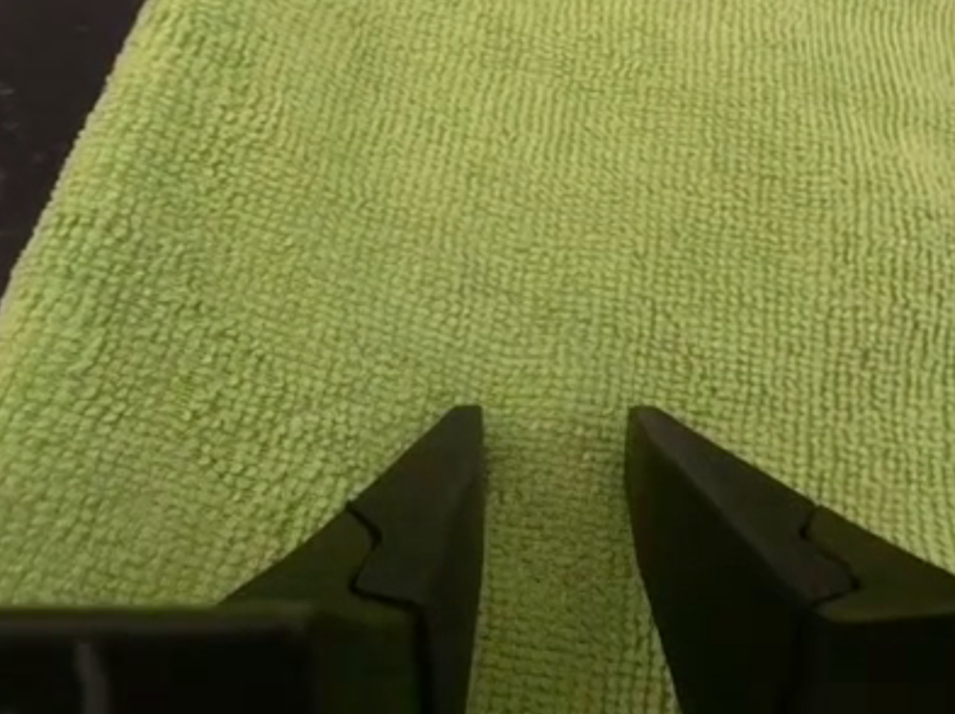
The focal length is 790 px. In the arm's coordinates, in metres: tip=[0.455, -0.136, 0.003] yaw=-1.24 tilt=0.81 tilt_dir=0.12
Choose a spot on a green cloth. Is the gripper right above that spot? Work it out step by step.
Green cloth: at (545, 154)
Going straight down, the gripper lands at: (554, 451)
Error right in the picture ≈ 0.000 m
Error up in the picture ≈ 0.051 m
Picture right, in the arm's axes = (cos(yaw), sin(yaw)) = (cos(-1.24), sin(-1.24)) = (0.325, -0.946)
Picture up, in the arm's axes = (-sin(yaw), cos(yaw)) = (0.946, 0.325)
Move = error right × picture right + error up × picture up = 0.000 × (0.325, -0.946) + 0.051 × (0.946, 0.325) = (0.048, 0.017) m
Goal = tip + move = (0.455, -0.136) + (0.048, 0.017) = (0.503, -0.119) m
Distance to move = √(0.048² + 0.017²) = 0.051 m
Lined up (within 0.02 m)? 0.051 ≥ 0.02, so no
